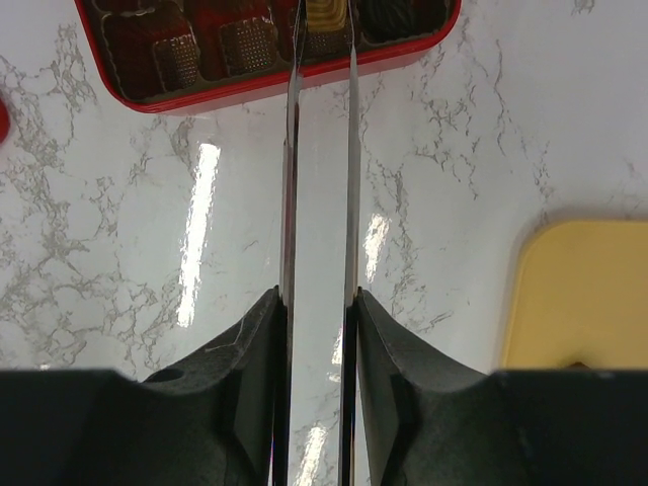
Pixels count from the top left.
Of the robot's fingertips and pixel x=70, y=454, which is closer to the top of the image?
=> the robot's fingertips
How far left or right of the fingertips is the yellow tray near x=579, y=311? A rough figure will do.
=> right by 19 centimetres
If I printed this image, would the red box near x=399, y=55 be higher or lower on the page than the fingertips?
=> higher
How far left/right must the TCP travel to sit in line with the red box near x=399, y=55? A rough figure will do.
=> right by 4 centimetres
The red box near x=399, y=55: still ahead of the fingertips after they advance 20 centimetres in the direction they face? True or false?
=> false
